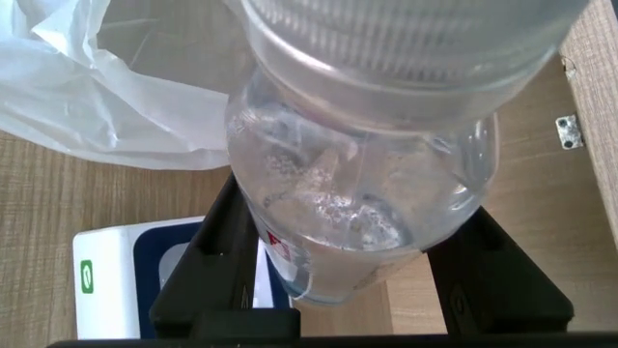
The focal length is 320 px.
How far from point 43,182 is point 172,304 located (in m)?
0.177

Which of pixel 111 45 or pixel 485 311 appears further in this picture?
pixel 111 45

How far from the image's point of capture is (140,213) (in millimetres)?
218

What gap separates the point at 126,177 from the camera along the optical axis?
0.218m

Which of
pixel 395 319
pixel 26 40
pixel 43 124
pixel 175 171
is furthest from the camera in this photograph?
pixel 395 319

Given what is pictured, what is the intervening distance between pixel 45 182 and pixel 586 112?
12.38 inches

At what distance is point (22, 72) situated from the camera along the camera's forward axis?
0.120 m

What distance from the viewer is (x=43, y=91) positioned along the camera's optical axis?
0.434ft

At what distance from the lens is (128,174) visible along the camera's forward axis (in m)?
0.220

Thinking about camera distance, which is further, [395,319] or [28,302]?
[395,319]

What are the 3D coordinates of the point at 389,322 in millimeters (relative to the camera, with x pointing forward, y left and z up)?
(406, -104, -191)

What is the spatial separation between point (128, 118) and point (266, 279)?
12.7cm

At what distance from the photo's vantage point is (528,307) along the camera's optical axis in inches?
2.59

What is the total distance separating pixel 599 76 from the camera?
0.557ft

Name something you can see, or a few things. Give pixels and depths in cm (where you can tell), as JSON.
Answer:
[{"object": "bottle", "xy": [367, 193]}, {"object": "scanner", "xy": [126, 280], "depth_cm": 15.6}]

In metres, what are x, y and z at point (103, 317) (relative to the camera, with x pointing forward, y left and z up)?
(0.159, 0.104, -0.073)

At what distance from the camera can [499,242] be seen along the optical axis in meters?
0.080

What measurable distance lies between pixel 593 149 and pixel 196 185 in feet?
0.848
